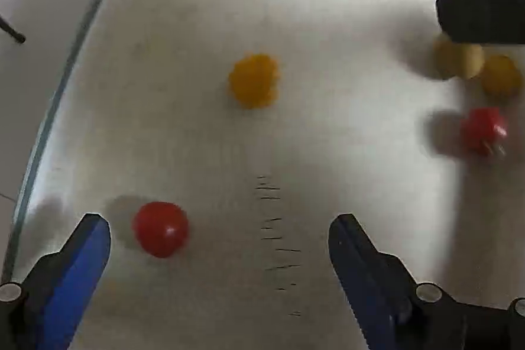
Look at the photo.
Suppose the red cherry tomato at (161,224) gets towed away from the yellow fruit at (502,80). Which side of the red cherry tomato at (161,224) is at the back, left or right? right
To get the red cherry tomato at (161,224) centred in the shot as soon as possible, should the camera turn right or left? left
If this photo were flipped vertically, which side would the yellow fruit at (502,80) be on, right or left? right
